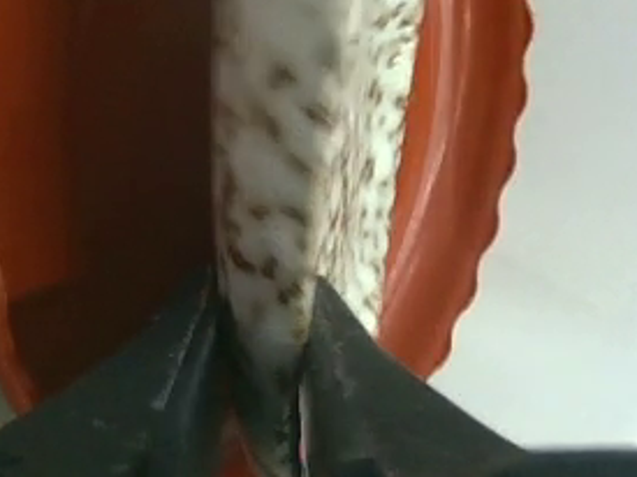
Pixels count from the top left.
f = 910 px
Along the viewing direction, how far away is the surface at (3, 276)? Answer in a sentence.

The surface at (3, 276) appears at a camera distance of 11.8 centimeters.

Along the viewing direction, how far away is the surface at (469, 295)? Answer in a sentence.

The surface at (469, 295) appears at a camera distance of 22.4 centimeters.

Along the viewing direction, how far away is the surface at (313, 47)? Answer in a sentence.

The surface at (313, 47) appears at a camera distance of 10.3 centimeters.

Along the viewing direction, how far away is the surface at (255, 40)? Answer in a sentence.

The surface at (255, 40) appears at a camera distance of 10.5 centimeters.

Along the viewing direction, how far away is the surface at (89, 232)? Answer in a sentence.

The surface at (89, 232) appears at a camera distance of 13.7 centimeters.

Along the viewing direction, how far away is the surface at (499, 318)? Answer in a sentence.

The surface at (499, 318) appears at a camera distance of 32.5 centimeters.

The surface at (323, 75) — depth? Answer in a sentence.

Along the camera's viewing axis, the surface at (323, 75) is 10.4 centimeters out.

